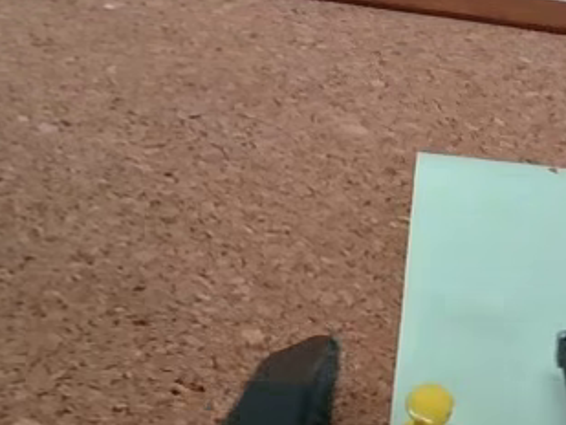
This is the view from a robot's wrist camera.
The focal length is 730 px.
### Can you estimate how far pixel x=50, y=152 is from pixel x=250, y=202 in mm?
45 millimeters

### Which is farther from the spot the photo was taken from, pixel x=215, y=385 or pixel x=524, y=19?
pixel x=524, y=19

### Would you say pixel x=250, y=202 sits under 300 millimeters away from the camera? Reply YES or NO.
YES

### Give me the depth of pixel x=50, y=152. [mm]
160 millimeters

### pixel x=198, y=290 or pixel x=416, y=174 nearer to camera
pixel x=198, y=290

